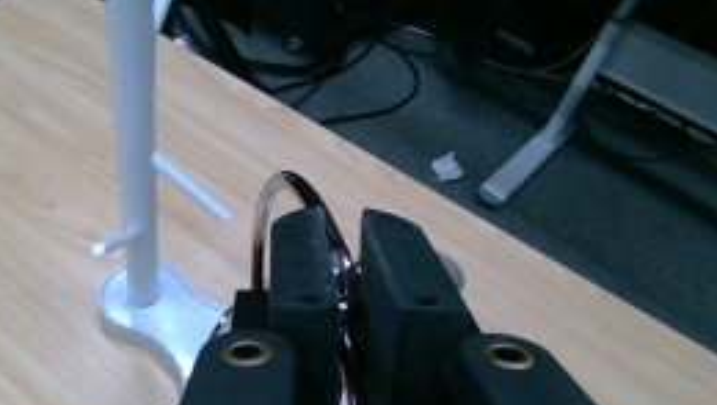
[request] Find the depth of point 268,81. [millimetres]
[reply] 1719 mm.
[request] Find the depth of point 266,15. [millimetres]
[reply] 1752 mm.
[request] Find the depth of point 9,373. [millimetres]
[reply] 340 mm.
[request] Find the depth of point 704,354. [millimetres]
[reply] 475 mm.
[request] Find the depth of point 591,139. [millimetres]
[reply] 1812 mm.
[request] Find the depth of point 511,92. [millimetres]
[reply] 1919 mm.
